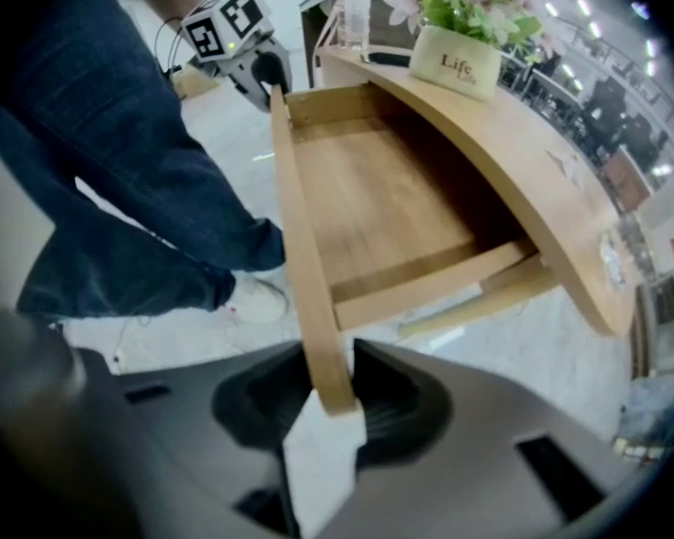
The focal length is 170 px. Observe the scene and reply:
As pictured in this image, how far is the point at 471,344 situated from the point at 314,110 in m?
0.744

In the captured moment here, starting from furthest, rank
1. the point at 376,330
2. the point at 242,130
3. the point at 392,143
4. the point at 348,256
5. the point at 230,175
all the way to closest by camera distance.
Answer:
1. the point at 242,130
2. the point at 230,175
3. the point at 376,330
4. the point at 392,143
5. the point at 348,256

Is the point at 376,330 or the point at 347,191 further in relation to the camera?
the point at 376,330

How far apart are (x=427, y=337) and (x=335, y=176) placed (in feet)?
1.651

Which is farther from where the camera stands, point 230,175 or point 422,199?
point 230,175

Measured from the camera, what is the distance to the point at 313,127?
251mm

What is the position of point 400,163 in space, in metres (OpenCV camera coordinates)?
(0.095, -0.155, 0.218)

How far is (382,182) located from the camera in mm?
208

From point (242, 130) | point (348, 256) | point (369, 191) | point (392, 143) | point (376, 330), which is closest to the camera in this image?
point (348, 256)

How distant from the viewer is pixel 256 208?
2.104 ft

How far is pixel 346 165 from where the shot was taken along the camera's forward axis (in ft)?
0.715

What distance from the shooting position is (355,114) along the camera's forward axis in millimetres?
251

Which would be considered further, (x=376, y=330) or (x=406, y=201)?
(x=376, y=330)

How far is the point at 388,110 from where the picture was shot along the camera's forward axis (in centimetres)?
25.1

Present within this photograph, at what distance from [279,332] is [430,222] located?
48.4 centimetres

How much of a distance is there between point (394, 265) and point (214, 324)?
24.49 inches

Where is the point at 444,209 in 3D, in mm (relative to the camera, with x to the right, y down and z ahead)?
(139, -75, 191)

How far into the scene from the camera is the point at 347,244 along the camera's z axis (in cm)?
18.3

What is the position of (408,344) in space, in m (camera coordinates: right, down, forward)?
(0.209, 0.221, 0.465)

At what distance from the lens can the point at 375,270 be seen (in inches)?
6.75

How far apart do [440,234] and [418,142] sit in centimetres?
18.4

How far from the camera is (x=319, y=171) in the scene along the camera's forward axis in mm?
215

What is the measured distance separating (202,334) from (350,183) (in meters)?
0.669
